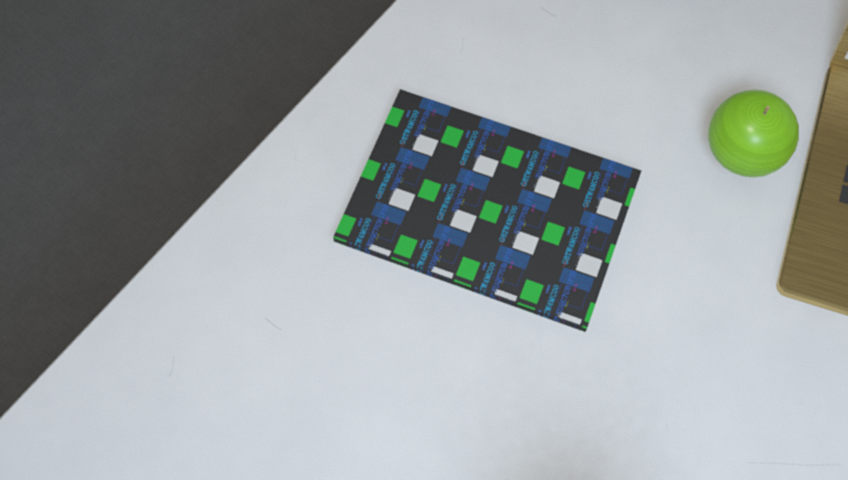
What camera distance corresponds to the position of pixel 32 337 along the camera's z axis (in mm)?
1549

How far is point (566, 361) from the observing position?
88.7 cm

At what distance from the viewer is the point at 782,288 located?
2.953 feet

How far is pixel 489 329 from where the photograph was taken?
89.7 centimetres

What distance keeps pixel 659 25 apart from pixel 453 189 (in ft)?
0.809

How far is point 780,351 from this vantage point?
2.923 ft

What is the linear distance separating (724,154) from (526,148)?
0.521 feet

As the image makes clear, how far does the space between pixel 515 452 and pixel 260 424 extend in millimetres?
193

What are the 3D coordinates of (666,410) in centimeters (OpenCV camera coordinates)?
(18.5, 13.0, 87.2)

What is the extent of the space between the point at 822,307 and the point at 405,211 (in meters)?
0.338

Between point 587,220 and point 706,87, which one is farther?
point 706,87

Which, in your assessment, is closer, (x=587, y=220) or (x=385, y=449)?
(x=385, y=449)

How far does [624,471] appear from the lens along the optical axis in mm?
854

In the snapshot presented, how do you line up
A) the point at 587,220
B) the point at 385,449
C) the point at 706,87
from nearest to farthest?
1. the point at 385,449
2. the point at 587,220
3. the point at 706,87

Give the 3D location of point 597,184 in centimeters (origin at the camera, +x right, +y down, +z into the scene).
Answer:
(14.2, -4.5, 93.5)

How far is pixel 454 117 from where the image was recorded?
0.959m

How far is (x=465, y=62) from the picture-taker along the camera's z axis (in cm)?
99.2

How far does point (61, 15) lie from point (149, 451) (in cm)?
108.0

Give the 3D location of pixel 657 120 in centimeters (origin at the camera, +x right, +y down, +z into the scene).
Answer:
(19.8, -10.1, 97.0)

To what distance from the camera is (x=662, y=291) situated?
91.0 cm

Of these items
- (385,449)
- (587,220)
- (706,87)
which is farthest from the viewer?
(706,87)

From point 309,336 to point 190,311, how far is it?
97 mm
